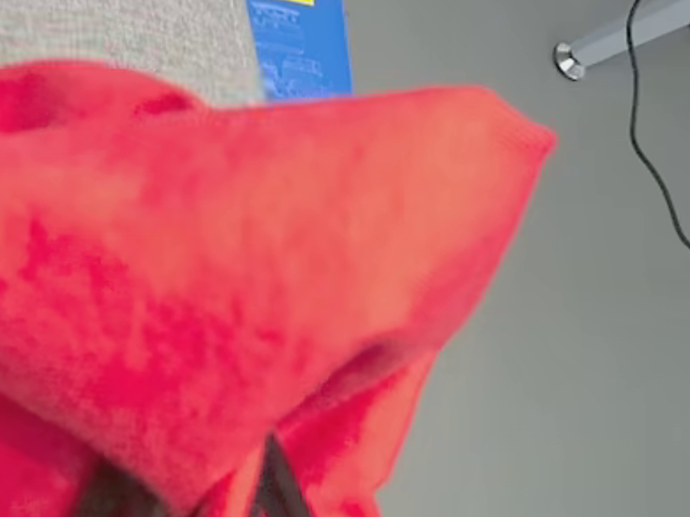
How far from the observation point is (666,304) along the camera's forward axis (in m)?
0.989

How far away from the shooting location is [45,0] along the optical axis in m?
0.230

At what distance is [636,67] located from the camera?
1067mm

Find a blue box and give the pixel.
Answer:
[297,37]

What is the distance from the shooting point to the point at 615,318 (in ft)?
3.097
